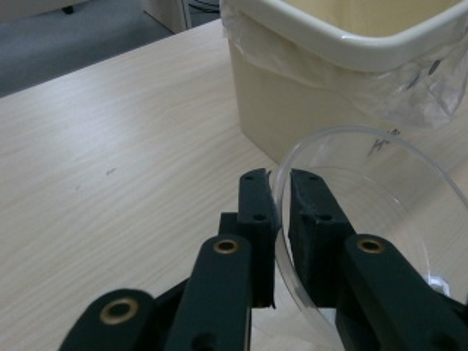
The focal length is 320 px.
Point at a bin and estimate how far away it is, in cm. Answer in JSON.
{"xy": [344, 62], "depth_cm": 17.6}
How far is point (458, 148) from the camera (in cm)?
32.0
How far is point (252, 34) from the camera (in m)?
0.222
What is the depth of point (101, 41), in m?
1.794
